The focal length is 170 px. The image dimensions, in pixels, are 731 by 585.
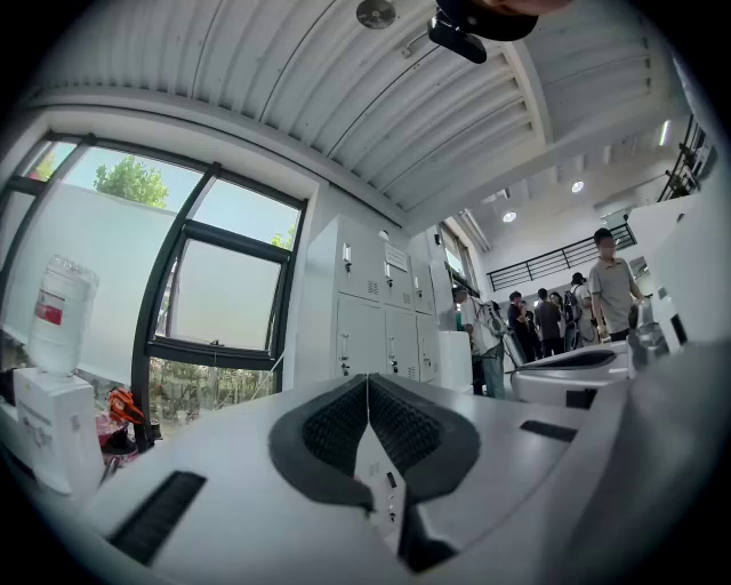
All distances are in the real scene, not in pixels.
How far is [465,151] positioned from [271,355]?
97.32 inches

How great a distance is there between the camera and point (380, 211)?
1937 millimetres

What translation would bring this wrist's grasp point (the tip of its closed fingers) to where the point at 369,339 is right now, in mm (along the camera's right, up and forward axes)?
(6, -165, 662)

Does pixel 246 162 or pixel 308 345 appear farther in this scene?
pixel 246 162

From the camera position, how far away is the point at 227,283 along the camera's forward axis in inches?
42.89

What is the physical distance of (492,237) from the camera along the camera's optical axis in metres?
5.62

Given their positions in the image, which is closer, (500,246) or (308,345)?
(308,345)

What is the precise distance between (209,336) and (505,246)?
25.720 feet

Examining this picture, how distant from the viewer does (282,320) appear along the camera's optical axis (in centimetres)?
115.8

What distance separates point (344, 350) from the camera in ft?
2.20

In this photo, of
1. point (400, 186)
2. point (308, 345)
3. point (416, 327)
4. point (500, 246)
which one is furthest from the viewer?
point (500, 246)

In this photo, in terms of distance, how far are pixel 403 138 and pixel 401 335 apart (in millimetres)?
1679

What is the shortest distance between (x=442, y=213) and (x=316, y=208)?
140.5cm

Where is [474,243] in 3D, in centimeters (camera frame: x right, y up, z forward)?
(401.6, 179.8, 567.4)

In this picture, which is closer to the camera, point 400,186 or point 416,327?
point 416,327

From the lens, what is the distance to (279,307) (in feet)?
3.89

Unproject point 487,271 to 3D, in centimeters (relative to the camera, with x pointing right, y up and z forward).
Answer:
(458.6, 79.5, 575.4)

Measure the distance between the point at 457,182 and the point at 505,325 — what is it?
1.60 meters

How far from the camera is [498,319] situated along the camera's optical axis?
55.78 inches

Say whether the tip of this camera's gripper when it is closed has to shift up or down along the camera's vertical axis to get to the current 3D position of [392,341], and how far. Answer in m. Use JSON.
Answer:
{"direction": "down", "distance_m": 0.200}

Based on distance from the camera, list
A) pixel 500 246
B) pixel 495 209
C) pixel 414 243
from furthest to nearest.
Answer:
pixel 500 246 → pixel 495 209 → pixel 414 243

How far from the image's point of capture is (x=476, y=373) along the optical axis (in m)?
1.54

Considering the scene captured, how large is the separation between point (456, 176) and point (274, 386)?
2602mm

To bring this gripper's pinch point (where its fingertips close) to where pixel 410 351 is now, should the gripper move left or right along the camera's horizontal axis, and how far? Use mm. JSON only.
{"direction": "right", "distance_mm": 247}

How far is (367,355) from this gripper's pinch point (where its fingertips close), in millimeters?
668

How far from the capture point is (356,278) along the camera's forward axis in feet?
2.71

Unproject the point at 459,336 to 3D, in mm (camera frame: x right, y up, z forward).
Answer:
(790, -376, 1334)
